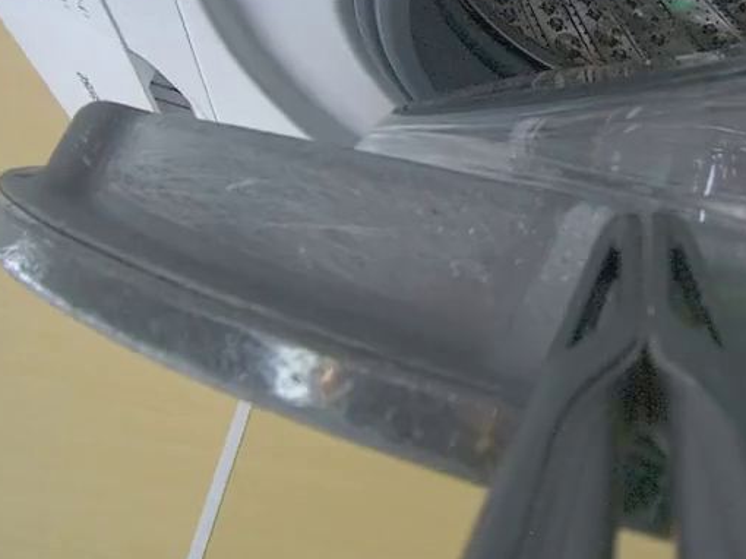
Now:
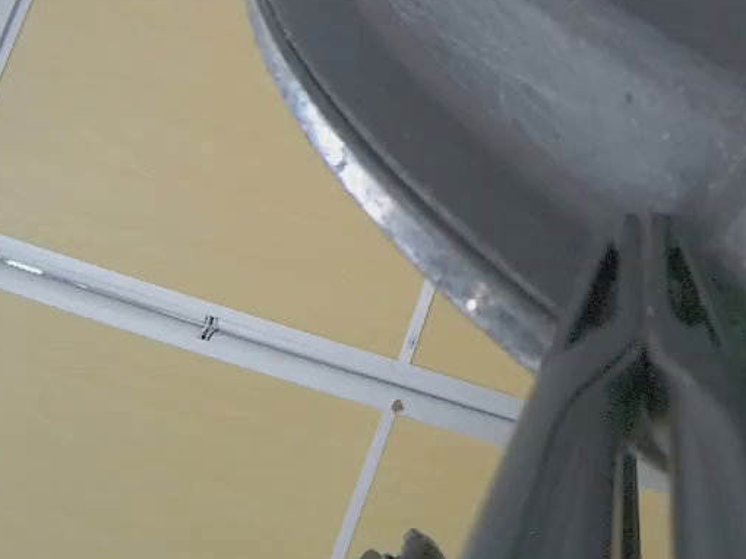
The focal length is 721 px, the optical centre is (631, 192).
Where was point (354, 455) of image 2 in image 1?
out of view
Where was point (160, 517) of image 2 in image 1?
out of view
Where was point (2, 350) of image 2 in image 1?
out of view
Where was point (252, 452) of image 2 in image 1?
out of view
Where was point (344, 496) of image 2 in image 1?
out of view
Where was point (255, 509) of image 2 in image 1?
out of view
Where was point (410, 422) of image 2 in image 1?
out of view
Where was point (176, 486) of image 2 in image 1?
out of view
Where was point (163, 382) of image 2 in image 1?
out of view
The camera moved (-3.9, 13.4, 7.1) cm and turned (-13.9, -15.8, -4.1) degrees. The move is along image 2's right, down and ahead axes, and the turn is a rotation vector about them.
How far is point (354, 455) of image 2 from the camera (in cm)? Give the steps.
In image 1: out of view, so can't triangulate
Estimated depth ~ 90.0 cm
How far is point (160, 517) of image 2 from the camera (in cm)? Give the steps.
In image 1: out of view, so can't triangulate
Estimated depth ~ 88.5 cm
